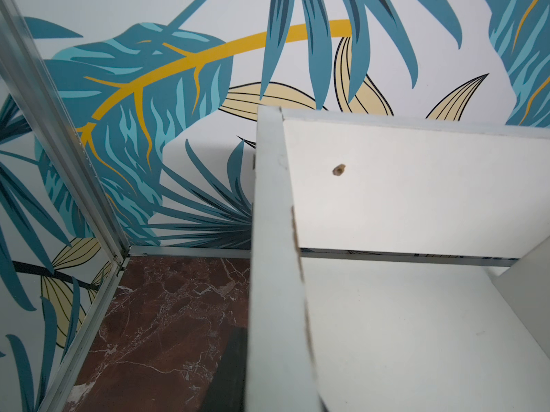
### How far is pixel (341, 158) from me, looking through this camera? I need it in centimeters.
11.6 centimeters.

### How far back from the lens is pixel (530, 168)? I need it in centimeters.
12.7 centimeters.

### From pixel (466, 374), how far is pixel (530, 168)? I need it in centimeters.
11.6 centimeters.

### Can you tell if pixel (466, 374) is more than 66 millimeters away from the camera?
Yep.

